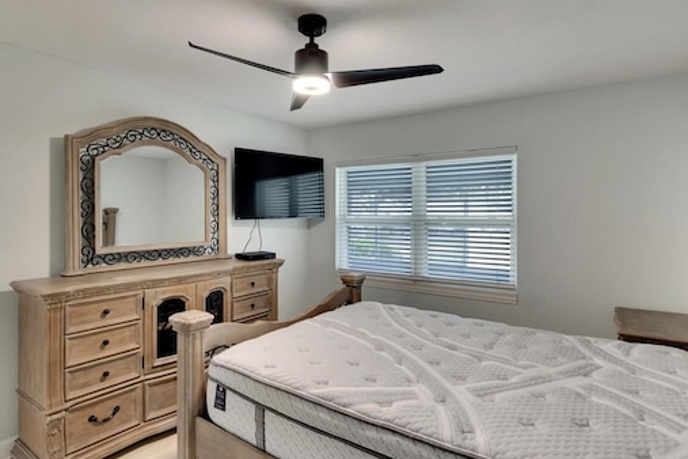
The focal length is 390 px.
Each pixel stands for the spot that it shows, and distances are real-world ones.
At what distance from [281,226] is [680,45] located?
130 inches

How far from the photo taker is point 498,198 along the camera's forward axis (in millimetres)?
3347

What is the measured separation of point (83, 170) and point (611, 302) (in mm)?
3753

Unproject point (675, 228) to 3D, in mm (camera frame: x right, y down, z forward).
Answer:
(2257, -11, 2687)

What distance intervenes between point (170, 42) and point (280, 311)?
108 inches

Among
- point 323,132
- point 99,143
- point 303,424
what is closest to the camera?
point 303,424

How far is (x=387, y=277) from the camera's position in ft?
12.9

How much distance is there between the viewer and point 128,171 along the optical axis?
2.66m

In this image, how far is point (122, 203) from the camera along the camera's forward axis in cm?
263

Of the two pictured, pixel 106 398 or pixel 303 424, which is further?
pixel 106 398

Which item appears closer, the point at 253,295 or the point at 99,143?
the point at 99,143

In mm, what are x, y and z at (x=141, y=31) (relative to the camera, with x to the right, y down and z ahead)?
(-1057, -1034, 1961)

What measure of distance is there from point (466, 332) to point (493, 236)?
1.35 m

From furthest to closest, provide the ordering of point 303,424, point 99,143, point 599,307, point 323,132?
1. point 323,132
2. point 599,307
3. point 99,143
4. point 303,424

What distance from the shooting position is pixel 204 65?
2.44m

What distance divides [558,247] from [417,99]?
1.63 metres

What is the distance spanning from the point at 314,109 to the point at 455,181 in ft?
4.74

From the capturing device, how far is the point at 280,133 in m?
3.99

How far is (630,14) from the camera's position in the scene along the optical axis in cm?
182

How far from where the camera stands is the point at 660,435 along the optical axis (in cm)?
124

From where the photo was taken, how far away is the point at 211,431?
1843mm

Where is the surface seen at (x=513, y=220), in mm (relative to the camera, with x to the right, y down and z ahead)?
(1419, -82, 3276)

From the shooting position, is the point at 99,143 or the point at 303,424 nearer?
the point at 303,424
